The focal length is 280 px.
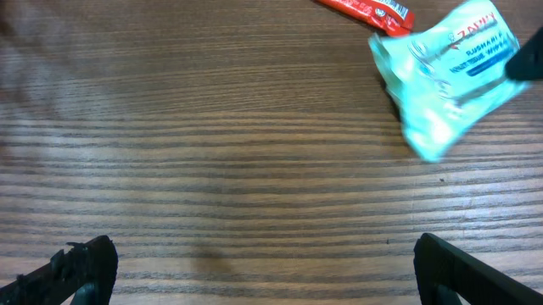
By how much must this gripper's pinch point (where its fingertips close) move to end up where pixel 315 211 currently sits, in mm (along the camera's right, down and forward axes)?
(27, 3, 77)

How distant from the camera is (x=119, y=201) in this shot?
0.162 meters

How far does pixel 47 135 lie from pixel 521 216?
1.027 feet

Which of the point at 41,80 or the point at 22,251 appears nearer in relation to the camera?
the point at 22,251

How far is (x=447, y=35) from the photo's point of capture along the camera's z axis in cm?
18.4

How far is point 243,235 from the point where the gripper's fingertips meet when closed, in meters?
0.073

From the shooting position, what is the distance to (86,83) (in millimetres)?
179

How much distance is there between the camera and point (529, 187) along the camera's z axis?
191 millimetres

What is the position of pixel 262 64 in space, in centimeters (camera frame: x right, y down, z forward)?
(-0.7, -6.3, 19.6)

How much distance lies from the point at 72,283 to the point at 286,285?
11.6 cm

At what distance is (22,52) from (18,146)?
0.217 feet

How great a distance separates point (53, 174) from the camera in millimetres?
162

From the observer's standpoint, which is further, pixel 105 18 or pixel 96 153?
pixel 105 18

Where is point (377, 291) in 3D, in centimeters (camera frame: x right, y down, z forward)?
(6.3, 8.3, 16.4)

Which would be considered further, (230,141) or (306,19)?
(306,19)

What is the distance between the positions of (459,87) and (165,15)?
0.684 feet

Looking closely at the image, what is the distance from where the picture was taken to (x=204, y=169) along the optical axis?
0.564 feet

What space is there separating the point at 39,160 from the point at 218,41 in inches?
5.35

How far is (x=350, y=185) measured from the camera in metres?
0.179

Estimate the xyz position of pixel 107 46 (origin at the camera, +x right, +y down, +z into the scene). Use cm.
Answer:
(-11.4, -7.4, 18.8)

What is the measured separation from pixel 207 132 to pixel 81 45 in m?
0.107

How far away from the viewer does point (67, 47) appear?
0.605 ft

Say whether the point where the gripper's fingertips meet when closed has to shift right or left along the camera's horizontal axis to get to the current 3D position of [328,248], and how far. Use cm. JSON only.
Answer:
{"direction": "right", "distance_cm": 3.5}

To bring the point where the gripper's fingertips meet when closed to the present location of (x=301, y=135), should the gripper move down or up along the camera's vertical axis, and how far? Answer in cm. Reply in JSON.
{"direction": "up", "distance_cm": 4.5}

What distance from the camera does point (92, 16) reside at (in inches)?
7.57
